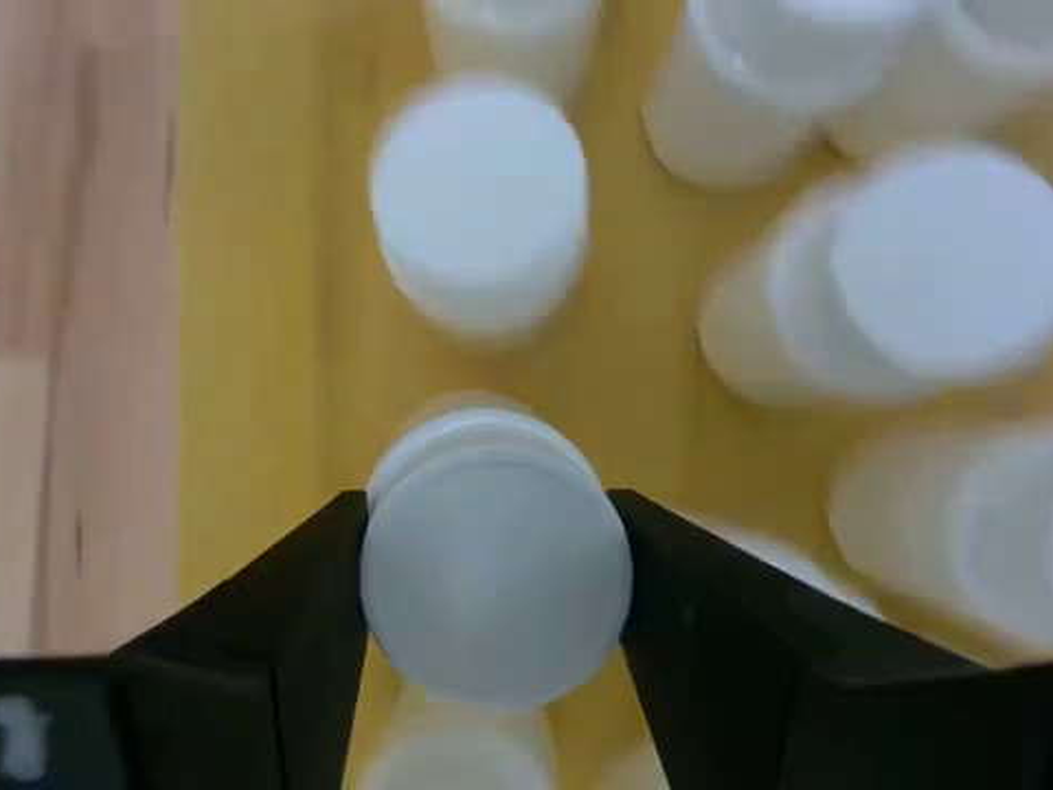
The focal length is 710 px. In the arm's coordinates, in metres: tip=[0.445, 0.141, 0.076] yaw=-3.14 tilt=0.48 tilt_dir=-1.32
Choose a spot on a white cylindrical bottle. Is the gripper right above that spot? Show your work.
White cylindrical bottle: pixel (779, 62)
Spot straight below the gripper: (496, 526)
Gap right in the image ~ 0.049 m
Gap up in the image ~ 0.078 m
Image right, in the arm's axes = (cos(yaw), sin(yaw)) = (cos(-3.14), sin(-3.14)) = (-1.000, -0.002)
Image up, in the arm's axes = (-sin(yaw), cos(yaw)) = (0.002, -1.000)
Move = gap right * image right + gap up * image up = 0.049 * (-1.000, -0.002) + 0.078 * (0.002, -1.000) = (-0.049, -0.078) m
Goal = tip + move = (0.445, 0.141) + (-0.049, -0.078) = (0.396, 0.063) m
Length of the move = sqrt((-0.049)**2 + (-0.078)**2) = 0.092 m
Lined up (within 0.02 m)? 0.092 >= 0.02, so no
